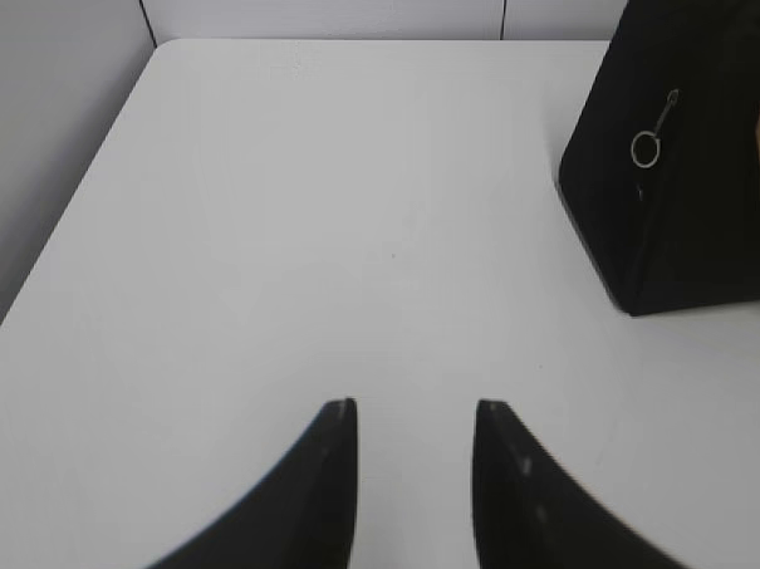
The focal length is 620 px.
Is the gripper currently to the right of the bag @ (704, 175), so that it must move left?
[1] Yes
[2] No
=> [2] No
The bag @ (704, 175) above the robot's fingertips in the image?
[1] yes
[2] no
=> [1] yes
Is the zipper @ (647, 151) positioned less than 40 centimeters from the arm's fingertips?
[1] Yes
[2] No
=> [1] Yes
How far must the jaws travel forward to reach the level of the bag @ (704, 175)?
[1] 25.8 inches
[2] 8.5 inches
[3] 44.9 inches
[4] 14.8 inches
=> [2] 8.5 inches
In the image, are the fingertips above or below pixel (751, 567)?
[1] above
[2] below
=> [1] above
